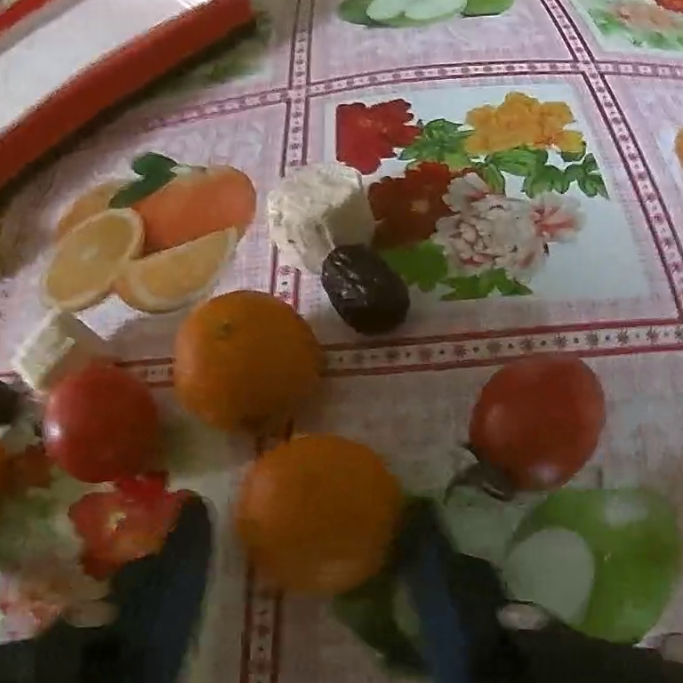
Q1. If the photo is cropped starting at the lower edge, would the dark brown fruit at (366, 289) be removed before the tomato at (100, 417)?
A1. No

Q2. If the arms must not cross, with one working from the image's left and the other from its right, which object goes to the left arm, the tomato at (100, 417) or the dark brown fruit at (366, 289)?
A2. The tomato

Q3. If the tomato at (100, 417) tows the dark brown fruit at (366, 289) behind it, which way is the pair heading in the image, right or left?
A3. Left

